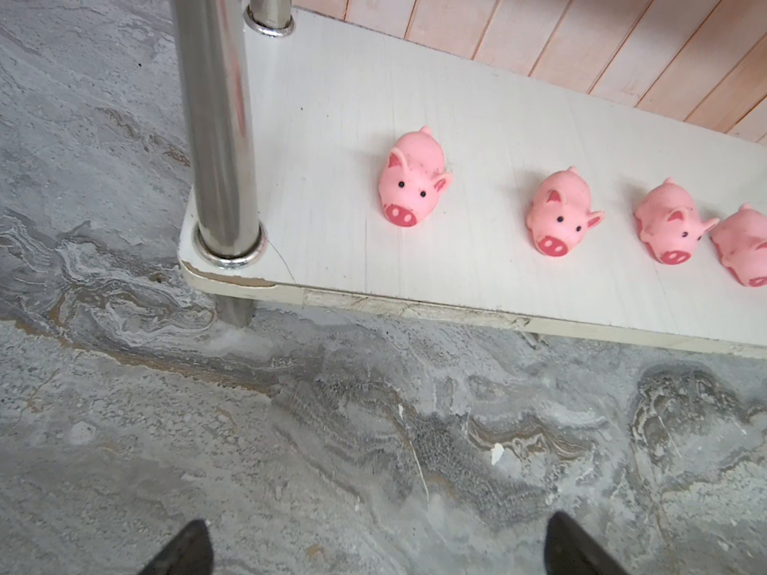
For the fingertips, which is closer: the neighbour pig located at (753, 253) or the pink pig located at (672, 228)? pink pig
